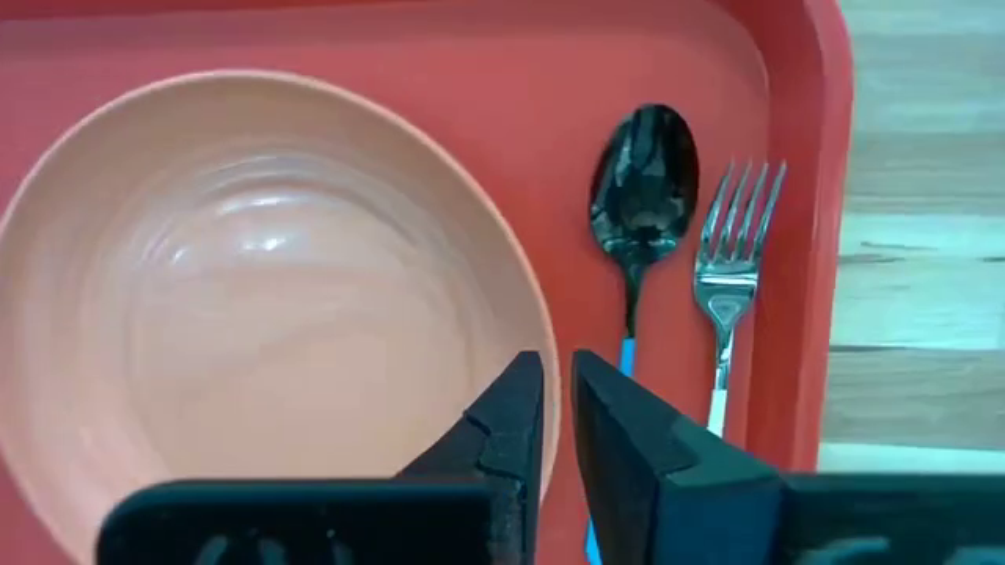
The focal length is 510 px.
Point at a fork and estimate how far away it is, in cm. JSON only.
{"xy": [727, 264], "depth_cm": 20.9}
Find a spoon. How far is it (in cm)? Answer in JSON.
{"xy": [644, 198], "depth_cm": 19.5}
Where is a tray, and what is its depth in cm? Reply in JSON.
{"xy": [514, 76], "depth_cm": 21.1}
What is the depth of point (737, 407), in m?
0.22
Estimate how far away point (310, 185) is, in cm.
21.8
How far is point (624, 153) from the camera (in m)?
0.19
